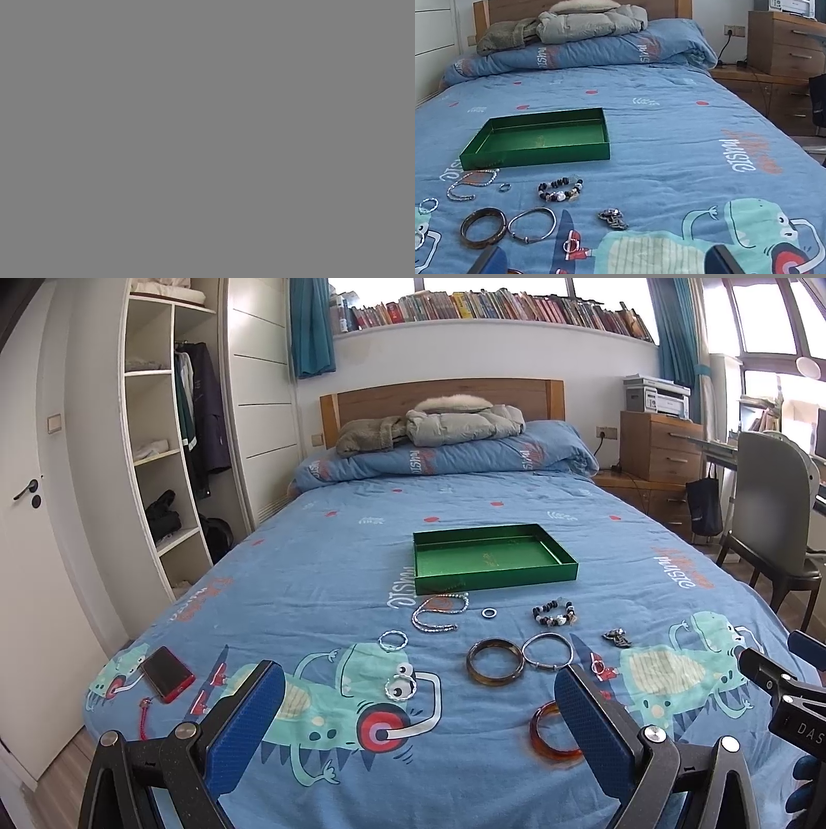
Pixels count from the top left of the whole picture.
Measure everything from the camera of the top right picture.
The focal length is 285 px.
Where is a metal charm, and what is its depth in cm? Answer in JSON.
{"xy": [612, 219], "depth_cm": 38.4}
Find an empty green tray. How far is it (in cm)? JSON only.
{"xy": [536, 157], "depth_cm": 52.7}
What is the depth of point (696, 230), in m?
0.357
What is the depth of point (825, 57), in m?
1.427
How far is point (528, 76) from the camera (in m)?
1.356
